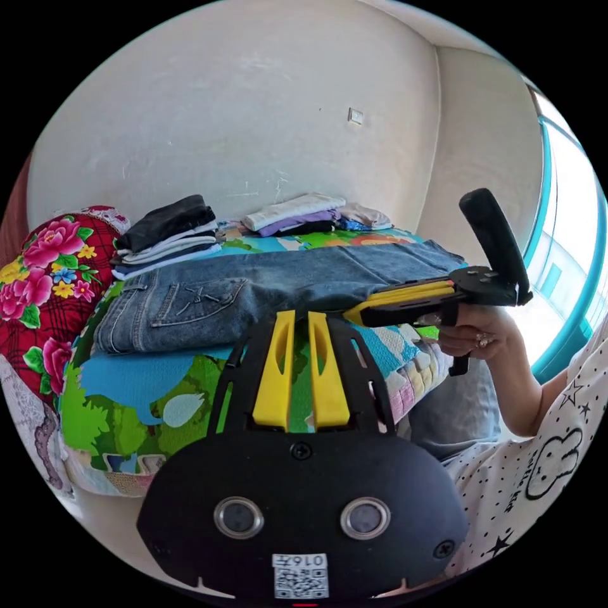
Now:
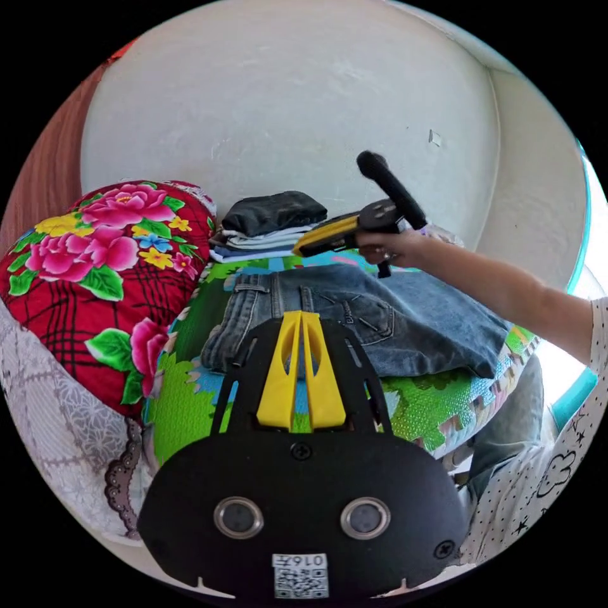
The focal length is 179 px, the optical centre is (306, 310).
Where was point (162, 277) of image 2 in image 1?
[64, 305]
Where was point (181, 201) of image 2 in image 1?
[90, 229]
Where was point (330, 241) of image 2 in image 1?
moved
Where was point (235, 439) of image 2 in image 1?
on the gripper
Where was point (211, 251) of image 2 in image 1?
[113, 271]
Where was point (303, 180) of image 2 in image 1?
[206, 181]
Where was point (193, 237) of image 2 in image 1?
[96, 262]
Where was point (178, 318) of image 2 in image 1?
[80, 336]
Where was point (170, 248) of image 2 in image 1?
[74, 278]
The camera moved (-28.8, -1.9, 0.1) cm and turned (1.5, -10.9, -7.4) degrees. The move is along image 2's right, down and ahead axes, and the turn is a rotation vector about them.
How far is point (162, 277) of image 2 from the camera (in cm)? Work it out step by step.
Same point in image 1: (64, 305)
Lens distortion: too large to triangulate
Depth ≈ 29.9 cm
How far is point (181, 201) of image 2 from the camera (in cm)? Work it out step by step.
Same point in image 1: (90, 229)
Lens distortion: too large to triangulate
Depth ≈ 50.7 cm
